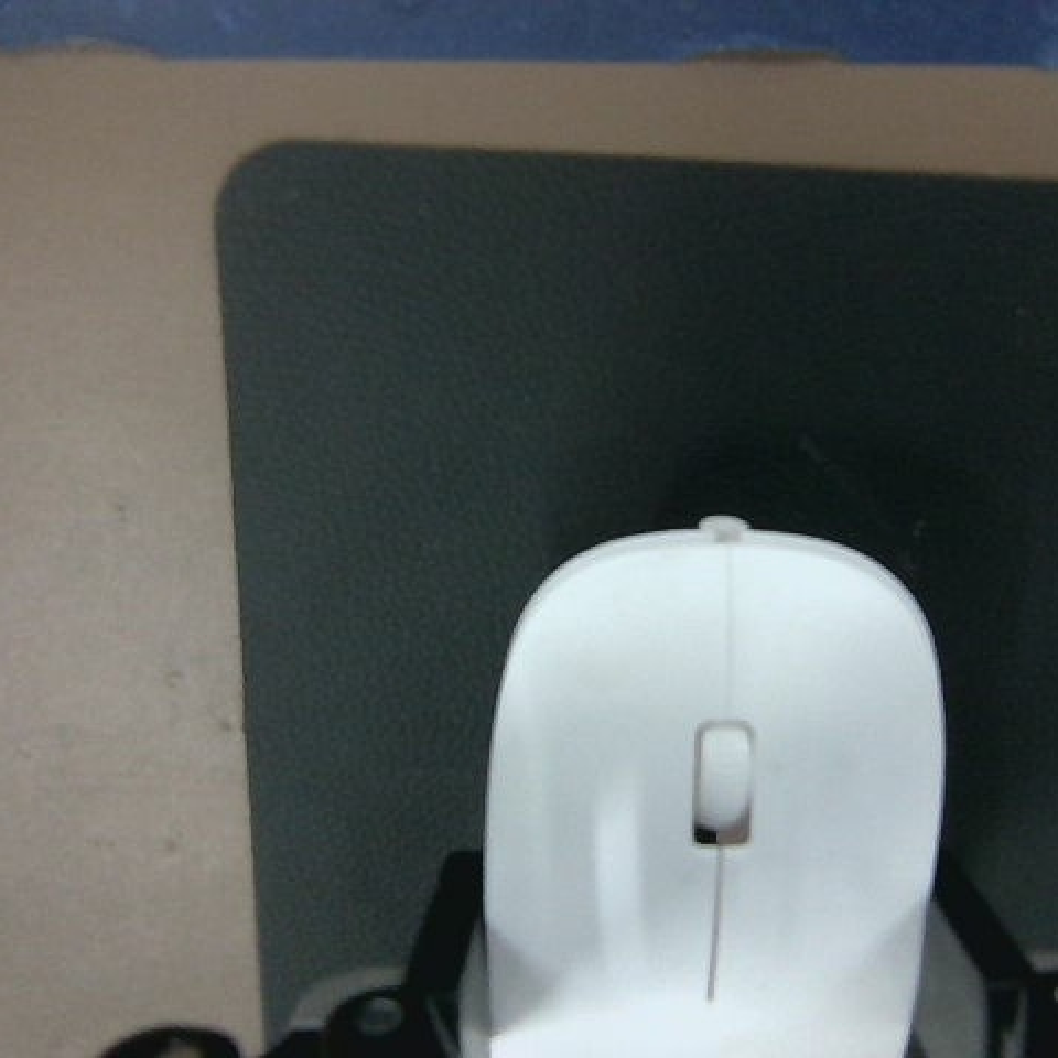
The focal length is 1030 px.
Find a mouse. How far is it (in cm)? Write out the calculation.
Pixel: (713, 787)
Opposite edges: (490, 773), (939, 823)
Size in pixels = √((939 − 490)² + (823 − 773)²) = 452 px
True size ≈ 5.8 cm
Distance = focal length × true size ÷ size in pixels = 1030 × 5.8 ÷ 452 = 13.2 cm
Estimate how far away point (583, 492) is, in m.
0.148
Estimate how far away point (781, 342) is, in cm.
14.2
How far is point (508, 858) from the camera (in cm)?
13.2
